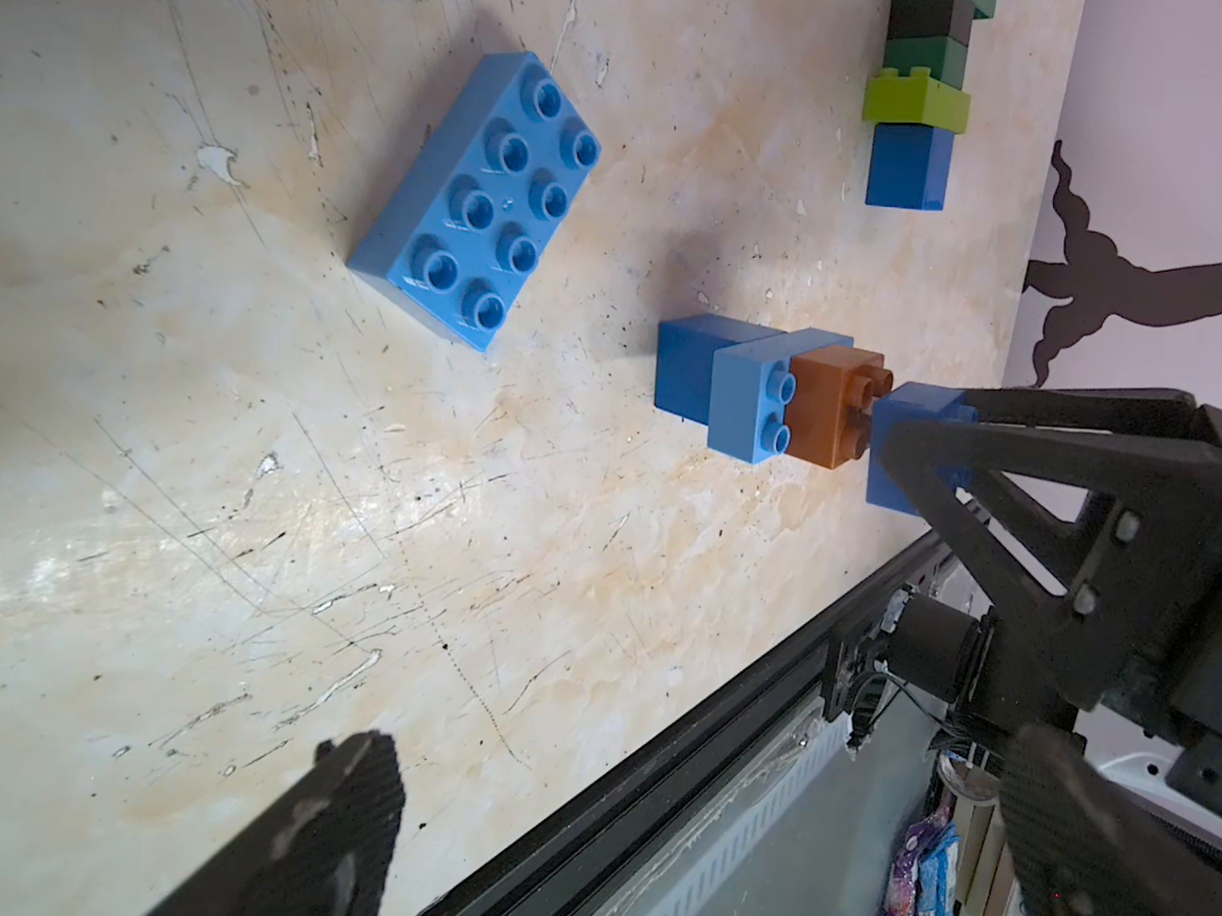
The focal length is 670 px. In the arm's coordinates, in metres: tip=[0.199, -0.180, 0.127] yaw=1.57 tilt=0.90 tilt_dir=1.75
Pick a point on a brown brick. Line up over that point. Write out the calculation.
Brown brick: pixel (836, 405)
Spot straight below the gripper: (319, 512)
Gap right in the image ≈ 0.122 m
Gap up in the image ≈ 0.009 m
Image right, in the arm's axes = (cos(yaw), sin(yaw)) = (cos(1.57), sin(1.57)) = (0.001, 1.000)
Image up, in the arm's axes = (-sin(yaw), cos(yaw)) = (-1.000, 0.001)
Move = gap right · image right + gap up · image up = 0.122 · (0.001, 1.000) + 0.009 · (-1.000, 0.001) = (-0.009, 0.122) m
New position = tip + move = (0.199, -0.180) + (-0.009, 0.122) = (0.190, -0.058) m
Length of the move = √((-0.009)² + 0.122²) = 0.122 m
Already lined up (within 0.02 m)? 0.122 ≥ 0.02, so no
